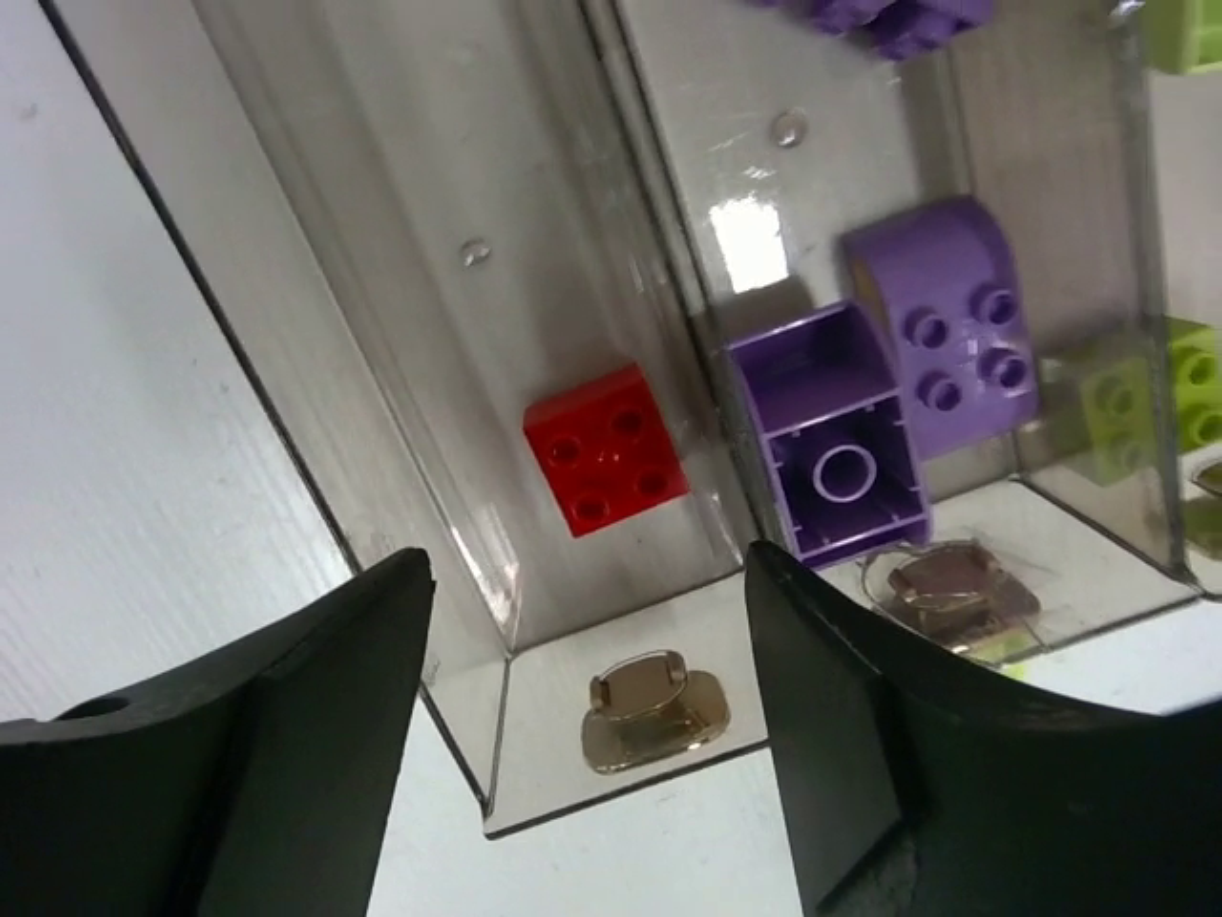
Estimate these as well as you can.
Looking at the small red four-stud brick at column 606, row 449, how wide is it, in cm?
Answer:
Something like 3.2cm.
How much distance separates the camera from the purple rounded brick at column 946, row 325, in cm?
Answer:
Its depth is about 17.2cm.
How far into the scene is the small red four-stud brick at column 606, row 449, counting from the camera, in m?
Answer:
Maybe 0.183m.
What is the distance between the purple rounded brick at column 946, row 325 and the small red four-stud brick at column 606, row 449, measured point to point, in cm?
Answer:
approx 8.4cm
